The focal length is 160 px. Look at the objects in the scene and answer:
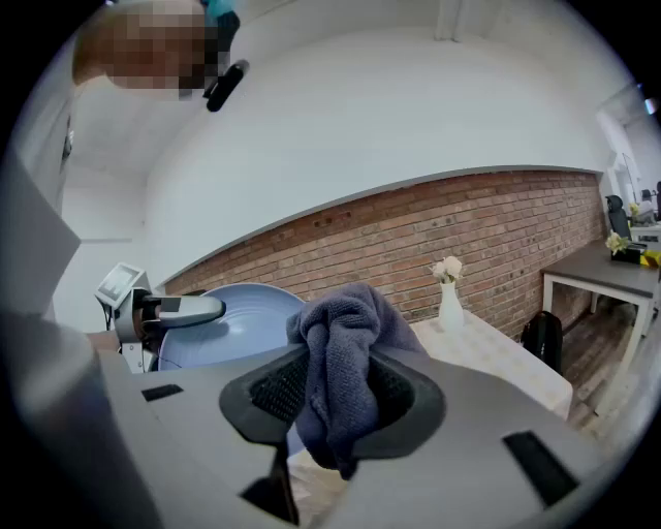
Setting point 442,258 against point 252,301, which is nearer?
point 252,301

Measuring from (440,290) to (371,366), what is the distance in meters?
0.970

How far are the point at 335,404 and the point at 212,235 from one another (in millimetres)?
1413

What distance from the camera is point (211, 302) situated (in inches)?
6.19

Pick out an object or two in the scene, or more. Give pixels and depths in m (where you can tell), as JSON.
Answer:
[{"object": "white vase", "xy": [450, 301], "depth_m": 0.540}, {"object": "cloth", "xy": [342, 362], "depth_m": 0.080}, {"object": "plate", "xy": [223, 320]}]

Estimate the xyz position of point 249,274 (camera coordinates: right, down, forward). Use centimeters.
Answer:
(-66.8, 8.3, 119.3)

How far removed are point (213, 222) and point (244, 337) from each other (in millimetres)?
1241

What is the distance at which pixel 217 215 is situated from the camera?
1.033m

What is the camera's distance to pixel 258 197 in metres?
0.916

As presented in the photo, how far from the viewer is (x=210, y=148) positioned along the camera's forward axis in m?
1.028

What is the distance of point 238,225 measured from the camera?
0.979 meters

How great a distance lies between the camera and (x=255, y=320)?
9.10 inches

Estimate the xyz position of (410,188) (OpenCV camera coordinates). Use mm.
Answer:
(475, -453, 824)

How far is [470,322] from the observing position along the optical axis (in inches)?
20.53

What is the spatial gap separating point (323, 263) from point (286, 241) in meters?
0.316

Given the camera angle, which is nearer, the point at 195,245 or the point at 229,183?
the point at 229,183

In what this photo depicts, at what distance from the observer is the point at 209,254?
1.130m

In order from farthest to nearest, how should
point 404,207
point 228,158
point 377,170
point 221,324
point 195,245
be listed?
point 195,245, point 228,158, point 404,207, point 377,170, point 221,324
